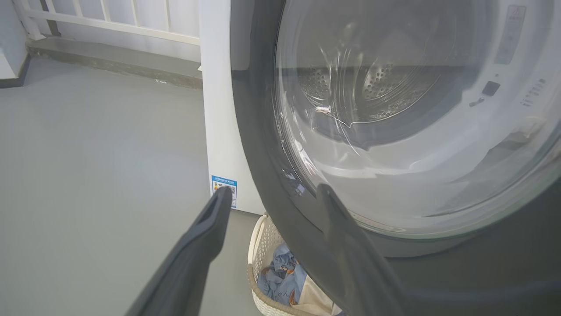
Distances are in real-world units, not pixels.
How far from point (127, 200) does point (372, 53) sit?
680 millimetres

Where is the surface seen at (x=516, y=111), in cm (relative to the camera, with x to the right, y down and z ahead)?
(38.7, -6.9, 33.5)

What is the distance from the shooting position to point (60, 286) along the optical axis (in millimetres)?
405

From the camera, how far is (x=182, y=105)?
984 millimetres

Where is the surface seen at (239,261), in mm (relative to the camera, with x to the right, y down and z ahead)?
(-94, 256, 510)

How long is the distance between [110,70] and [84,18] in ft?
0.889

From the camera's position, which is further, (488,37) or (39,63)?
(39,63)

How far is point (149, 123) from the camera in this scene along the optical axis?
84.4cm

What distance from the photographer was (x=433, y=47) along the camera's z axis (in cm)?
33.8

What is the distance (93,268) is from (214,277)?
25.6cm

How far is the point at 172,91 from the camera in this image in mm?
1063

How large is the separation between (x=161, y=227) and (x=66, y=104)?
0.752 meters

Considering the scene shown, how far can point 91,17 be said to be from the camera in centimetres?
100.6

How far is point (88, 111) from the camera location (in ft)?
2.744

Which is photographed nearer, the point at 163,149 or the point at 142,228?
the point at 142,228

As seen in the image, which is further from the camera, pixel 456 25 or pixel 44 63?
pixel 44 63

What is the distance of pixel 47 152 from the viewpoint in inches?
25.66
